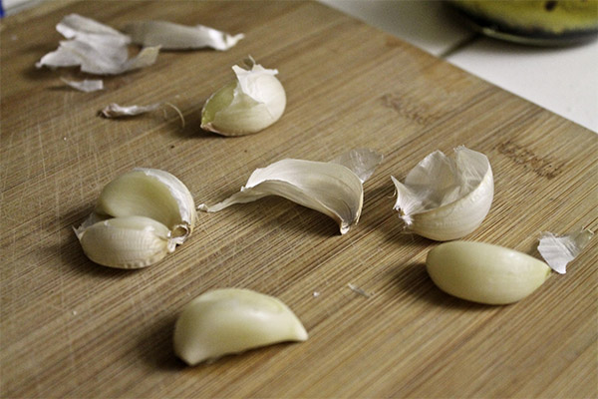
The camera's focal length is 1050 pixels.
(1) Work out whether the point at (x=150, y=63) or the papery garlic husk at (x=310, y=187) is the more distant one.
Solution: point at (x=150, y=63)
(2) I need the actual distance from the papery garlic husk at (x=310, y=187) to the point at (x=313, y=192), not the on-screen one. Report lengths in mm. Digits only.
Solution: 2
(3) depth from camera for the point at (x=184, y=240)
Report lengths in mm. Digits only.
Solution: 246
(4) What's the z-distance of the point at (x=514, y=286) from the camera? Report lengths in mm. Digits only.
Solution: 228
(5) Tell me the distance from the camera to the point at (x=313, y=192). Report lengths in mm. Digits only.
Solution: 254
